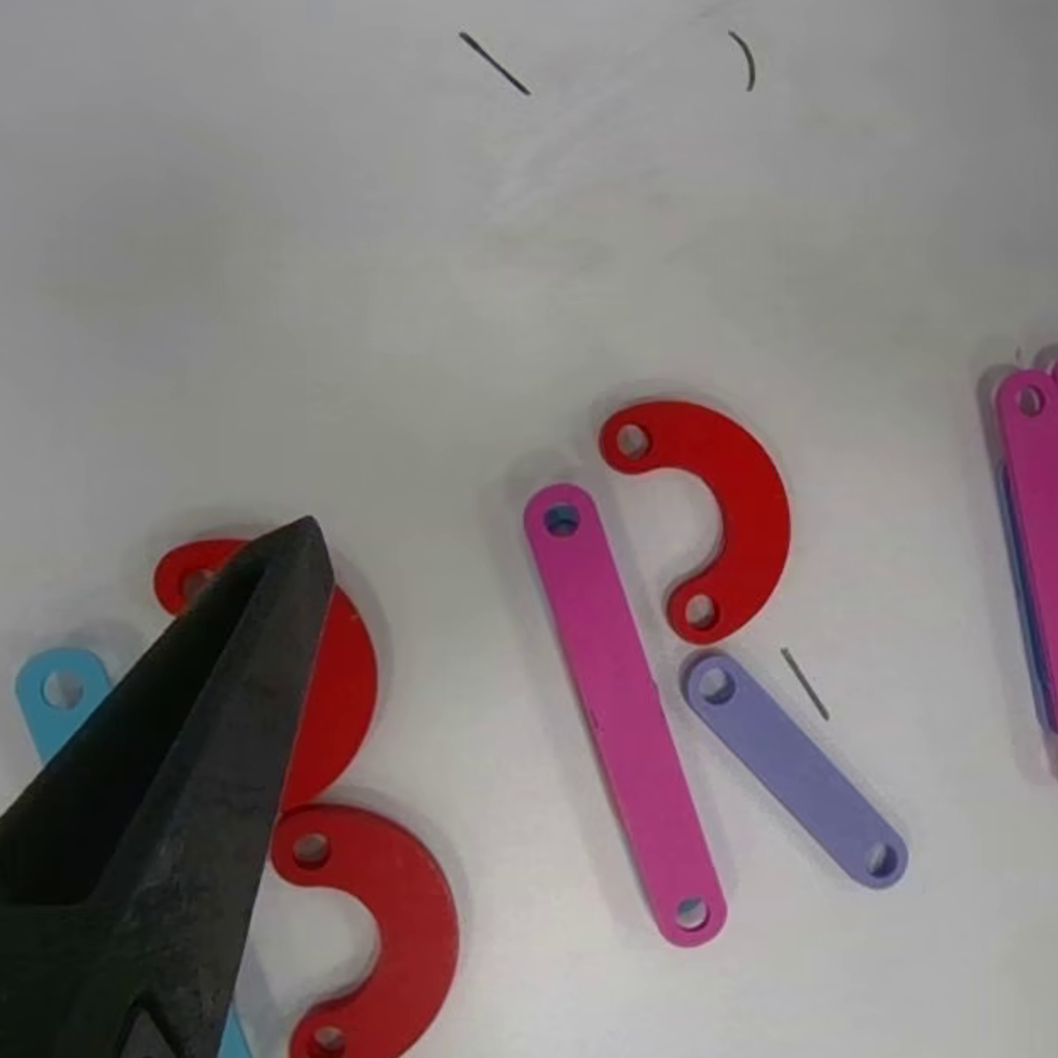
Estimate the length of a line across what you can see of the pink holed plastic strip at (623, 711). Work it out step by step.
True size ≈ 13.1 cm
Endpoints: (549, 486), (699, 942)
Size in the image = √((699 − 549)² + (942 − 486)²) = 480 px
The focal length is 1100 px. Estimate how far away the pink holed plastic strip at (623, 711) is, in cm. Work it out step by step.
Distance = focal length × true size / size in the image = 1100 × 13.1 / 480 = 30.0 cm
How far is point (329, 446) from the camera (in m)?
0.286
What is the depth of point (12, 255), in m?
0.269
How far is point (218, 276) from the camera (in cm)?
28.0
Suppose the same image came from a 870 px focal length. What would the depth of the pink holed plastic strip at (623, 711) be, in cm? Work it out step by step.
Distance = focal length × true size / size in the image = 870 × 13.1 / 480 = 23.7 cm
